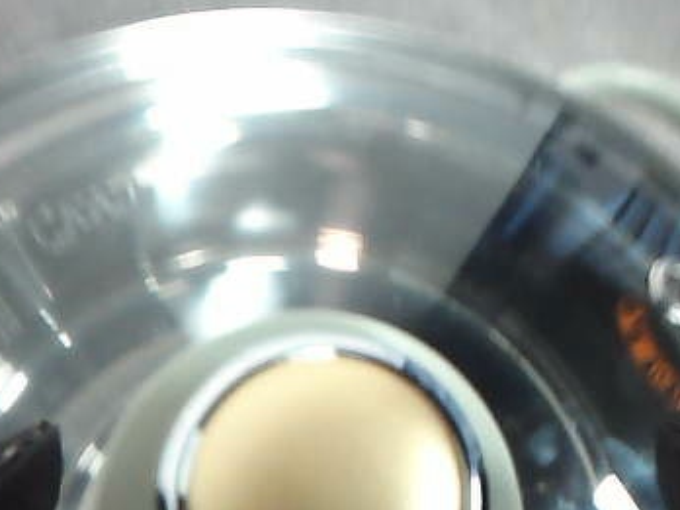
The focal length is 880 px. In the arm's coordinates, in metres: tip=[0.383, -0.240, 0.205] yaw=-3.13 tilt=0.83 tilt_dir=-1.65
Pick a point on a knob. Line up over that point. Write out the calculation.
Knob: pixel (331, 491)
Where the gripper would land: (359, 446)
Offset right in the image ~ -0.004 m
Offset up in the image ~ -0.007 m
Image right, in the arm's axes = (cos(yaw), sin(yaw)) = (cos(-3.13), sin(-3.13)) = (-1.000, -0.012)
Image up, in the arm's axes = (-sin(yaw), cos(yaw)) = (0.012, -1.000)
Move = offset right * image right + offset up * image up = -0.004 * (-1.000, -0.012) + (-0.007) * (0.012, -1.000) = (0.004, 0.007) m
Target = tip + move = (0.383, -0.240) + (0.004, 0.007) = (0.387, -0.233) m
Distance to move = sqrt(0.004**2 + 0.007**2) = 0.008 m
Lined up before the move (within 0.02 m)? 0.008 < 0.02, so yes
